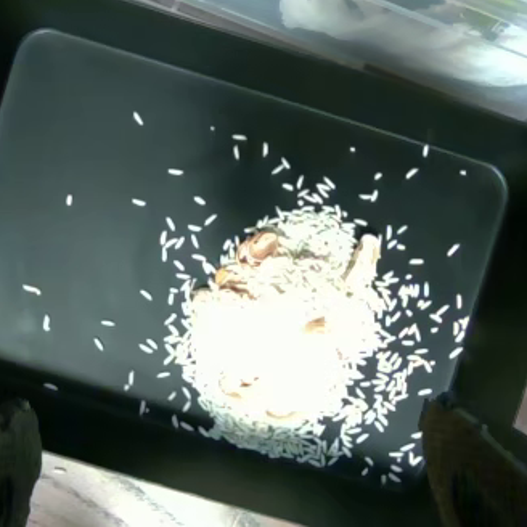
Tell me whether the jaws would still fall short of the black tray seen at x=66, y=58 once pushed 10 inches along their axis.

no

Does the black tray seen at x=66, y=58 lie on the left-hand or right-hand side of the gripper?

Confirmed: left.

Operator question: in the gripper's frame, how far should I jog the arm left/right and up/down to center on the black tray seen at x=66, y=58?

It's 3.0 inches to the left and 1.6 inches up.

